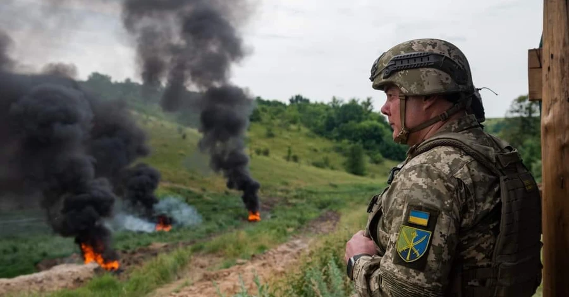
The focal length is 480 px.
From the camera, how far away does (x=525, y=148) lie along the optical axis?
2809cm

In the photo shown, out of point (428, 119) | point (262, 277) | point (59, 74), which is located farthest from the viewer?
point (59, 74)

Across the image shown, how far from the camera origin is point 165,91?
98.5 ft

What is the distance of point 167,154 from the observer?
88.9 ft

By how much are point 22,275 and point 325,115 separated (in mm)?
35556

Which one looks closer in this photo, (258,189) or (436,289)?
(436,289)

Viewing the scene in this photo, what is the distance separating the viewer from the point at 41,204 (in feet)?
65.6

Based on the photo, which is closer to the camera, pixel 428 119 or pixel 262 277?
pixel 428 119

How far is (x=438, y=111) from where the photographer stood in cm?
226

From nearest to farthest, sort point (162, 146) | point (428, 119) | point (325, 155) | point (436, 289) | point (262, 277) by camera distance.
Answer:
point (436, 289) → point (428, 119) → point (262, 277) → point (162, 146) → point (325, 155)

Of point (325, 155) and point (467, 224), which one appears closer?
point (467, 224)

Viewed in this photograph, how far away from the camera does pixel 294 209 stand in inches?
1045

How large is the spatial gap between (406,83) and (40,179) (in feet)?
69.7

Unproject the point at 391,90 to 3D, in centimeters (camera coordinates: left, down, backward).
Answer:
(-53, -29, -235)

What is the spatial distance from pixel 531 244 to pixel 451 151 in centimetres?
55

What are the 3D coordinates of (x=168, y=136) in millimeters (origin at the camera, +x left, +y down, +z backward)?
(6846, -727, -28188)

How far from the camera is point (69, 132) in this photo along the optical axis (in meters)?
21.3

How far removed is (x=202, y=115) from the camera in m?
31.6

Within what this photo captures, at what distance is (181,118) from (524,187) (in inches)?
1197

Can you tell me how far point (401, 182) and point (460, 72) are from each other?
0.64m

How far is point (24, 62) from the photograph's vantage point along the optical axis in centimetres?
2162

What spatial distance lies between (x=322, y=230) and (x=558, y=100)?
17627 millimetres

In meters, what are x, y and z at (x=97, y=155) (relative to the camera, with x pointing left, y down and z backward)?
(9.49, 0.34, -24.27)
